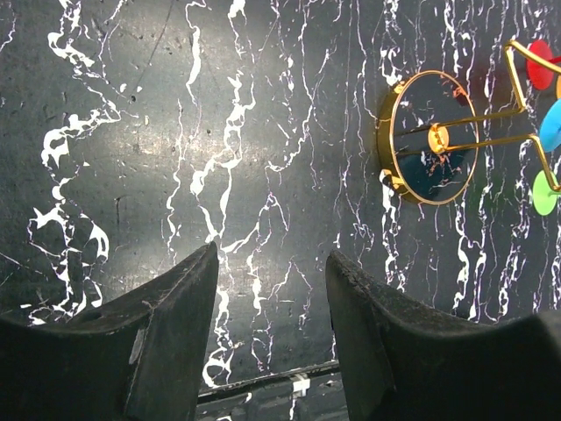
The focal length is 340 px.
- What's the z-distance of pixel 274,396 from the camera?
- 34.1 centimeters.
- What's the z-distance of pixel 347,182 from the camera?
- 36.5 centimeters.
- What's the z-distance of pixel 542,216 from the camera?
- 55.5 centimeters.
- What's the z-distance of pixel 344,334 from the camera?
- 10.6 centimeters.
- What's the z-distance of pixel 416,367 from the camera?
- 5.3 centimeters.
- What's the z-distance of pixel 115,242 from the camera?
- 26.4 centimeters.
